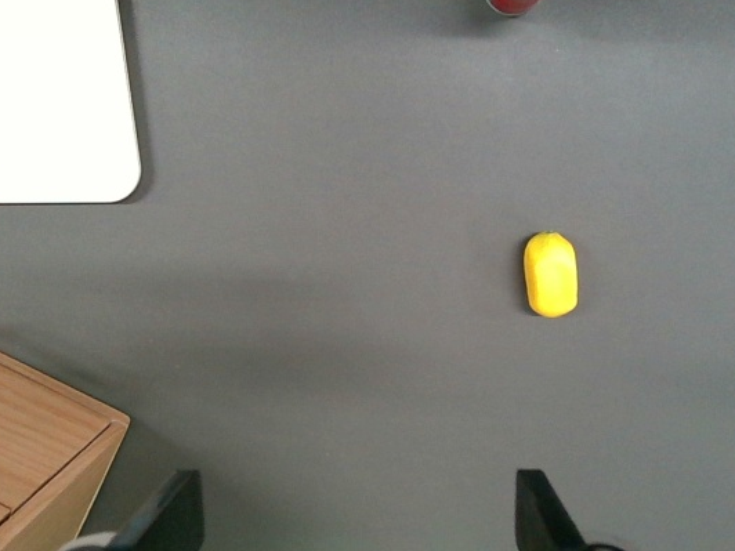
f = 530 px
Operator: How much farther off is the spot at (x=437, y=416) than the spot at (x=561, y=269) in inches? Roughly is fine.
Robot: Roughly 4 inches.
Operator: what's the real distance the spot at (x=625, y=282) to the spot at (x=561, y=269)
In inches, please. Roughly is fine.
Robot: Roughly 4 inches.
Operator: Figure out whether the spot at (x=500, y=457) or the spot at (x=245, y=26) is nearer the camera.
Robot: The spot at (x=245, y=26).
